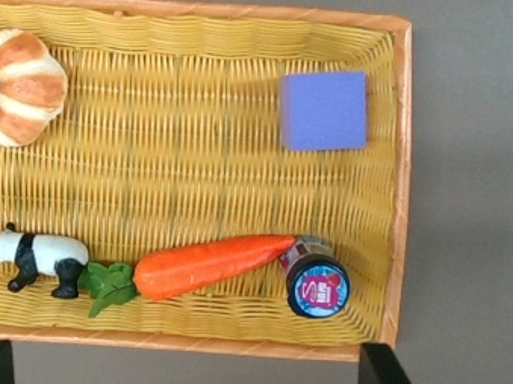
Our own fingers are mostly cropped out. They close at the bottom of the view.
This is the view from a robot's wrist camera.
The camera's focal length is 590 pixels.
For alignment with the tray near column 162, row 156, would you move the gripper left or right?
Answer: left
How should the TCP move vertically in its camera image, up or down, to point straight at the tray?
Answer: up
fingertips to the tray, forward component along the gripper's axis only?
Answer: 36.4 cm
